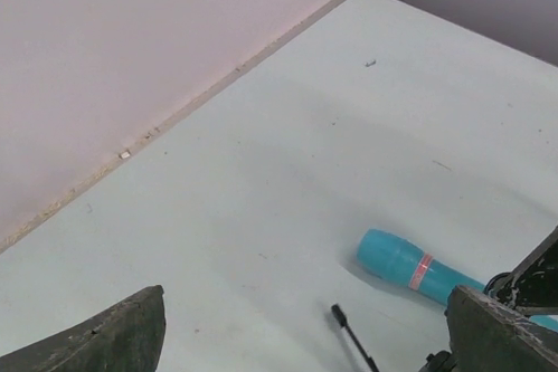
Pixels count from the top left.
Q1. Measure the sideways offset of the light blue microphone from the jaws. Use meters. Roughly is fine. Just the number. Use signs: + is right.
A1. 0.08

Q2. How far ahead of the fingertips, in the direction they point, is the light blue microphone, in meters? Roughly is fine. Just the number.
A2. 0.20

